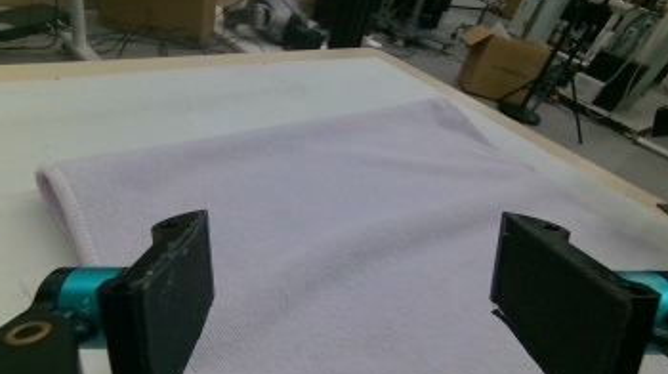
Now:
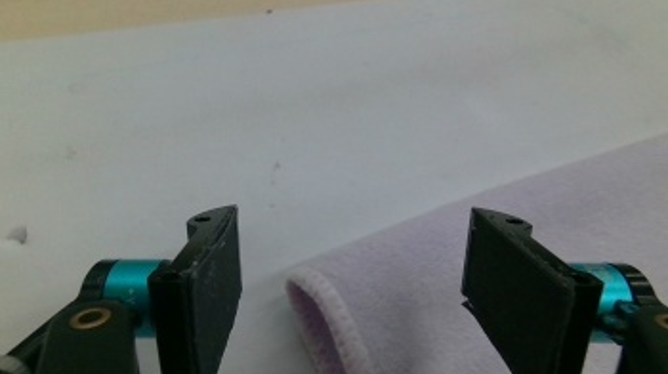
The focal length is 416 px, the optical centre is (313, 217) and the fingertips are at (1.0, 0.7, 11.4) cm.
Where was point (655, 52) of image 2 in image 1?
[326, 94]
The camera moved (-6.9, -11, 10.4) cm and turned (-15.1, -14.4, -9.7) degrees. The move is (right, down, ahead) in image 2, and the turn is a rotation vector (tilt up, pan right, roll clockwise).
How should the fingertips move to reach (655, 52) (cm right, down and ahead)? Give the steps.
Same point in image 1: (326, 94)
Lens distortion: small
Without the rotation = (326, 94) rotated by (15.1, 14.4, 9.7) degrees = (478, -34)
Shift in x = 478 - 655 = -177 px
Pixels from centre = 478 - 313 = 165 px
Depth = (focal length * move right - pixels from centre * move ahead) / shift = (416 * (-6.9) - 165 * 10.4) / (-177) = (-2870.4 - 1716) / (-177) = -4586.4 / (-177) = 25.9 cm
Right of the camera: about 21.6 cm
Down from the camera: about -10.4 cm
Offset = (right, down, depth) - fingertips = (21.6, -10.4, 25.9) - (1.0, 0.7, 11.4) = (20.6, -11.1, 14.5) cm
Would closing now pinch that exact spot? no
